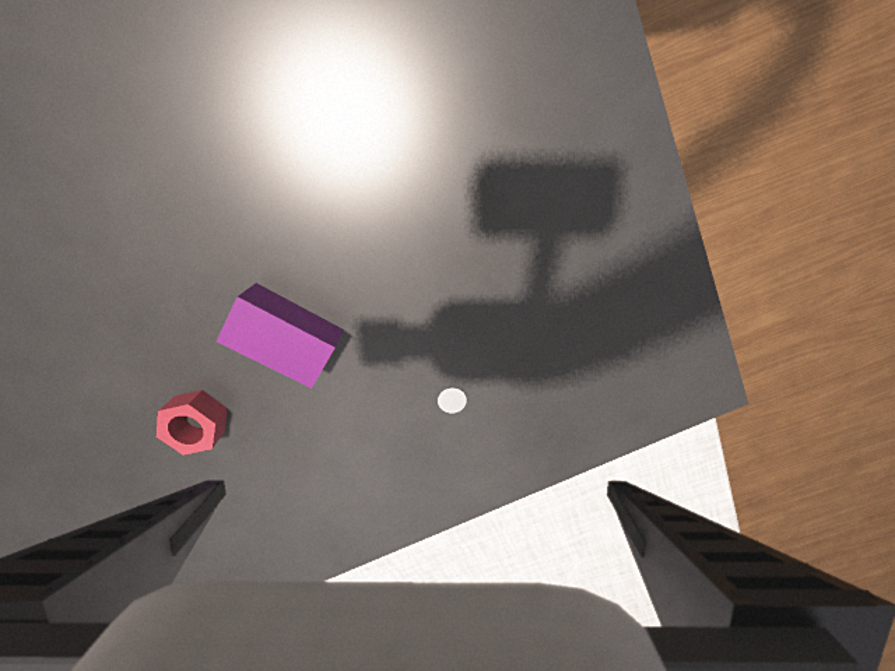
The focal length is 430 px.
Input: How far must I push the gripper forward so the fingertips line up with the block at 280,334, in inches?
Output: 4.8
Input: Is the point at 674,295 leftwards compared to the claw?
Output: No
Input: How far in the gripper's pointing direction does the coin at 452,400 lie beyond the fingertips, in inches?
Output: 6.2
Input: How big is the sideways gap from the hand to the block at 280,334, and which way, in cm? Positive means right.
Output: -8.0
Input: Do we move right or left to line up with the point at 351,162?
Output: left
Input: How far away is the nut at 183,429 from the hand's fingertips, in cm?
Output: 22.2
